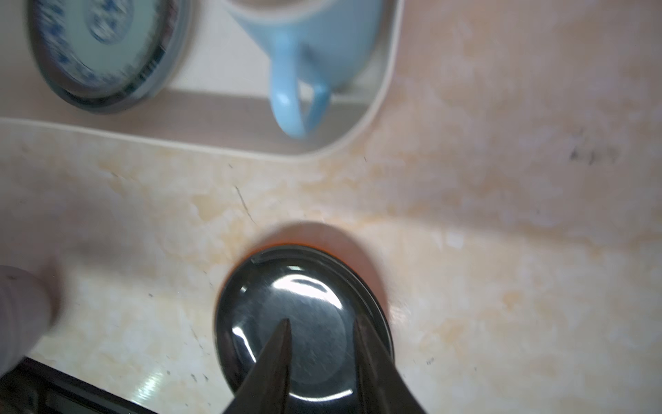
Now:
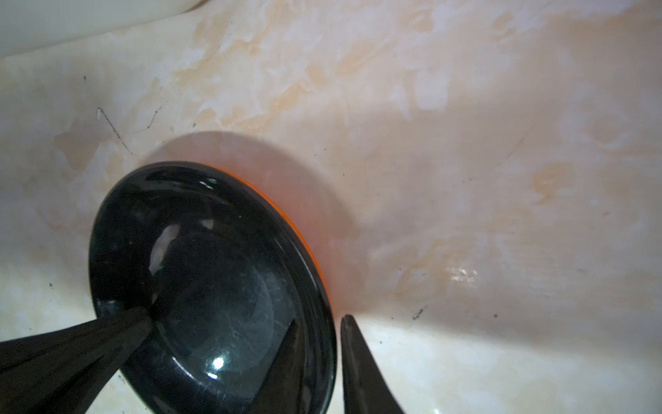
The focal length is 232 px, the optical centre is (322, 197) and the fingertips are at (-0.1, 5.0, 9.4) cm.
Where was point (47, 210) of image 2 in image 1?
[167, 241]
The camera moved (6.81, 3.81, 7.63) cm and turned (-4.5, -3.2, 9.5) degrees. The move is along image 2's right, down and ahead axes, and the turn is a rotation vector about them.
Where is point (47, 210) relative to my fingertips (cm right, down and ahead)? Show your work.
Same point in image 1: (167, 241)
Lens distortion: small
Without the rotation = (167, 241) rotated by (4.5, 3.2, -9.5) degrees = (195, 244)
Disparity in x = 195 − 47 = 148 px
Pixels from centre = 195 − 322 = -127 px
Depth = (focal length × move right − pixels from centre × move ahead) ÷ disparity = (232 × 6.81 − (-127) × 7.63) ÷ 148 = (1579.92 − (-969.01)) ÷ 148 = 2548.93 ÷ 148 = 17.2 cm
Right of the camera = (x − centre x) × depth ÷ focal length = (47 − 322) × 17.2 ÷ 232 = -20.4 cm
Down from the camera = (y − centre y) × depth ÷ focal length = (210 − 197) × 17.2 ÷ 232 = 1.0 cm
From the fingertips = (right, down, depth) − fingertips = (-20.4, 1.0, 17.2) − (-0.1, 5.0, 9.4) = (-20.3, -4.0, 7.8) cm
Between the fingers? no
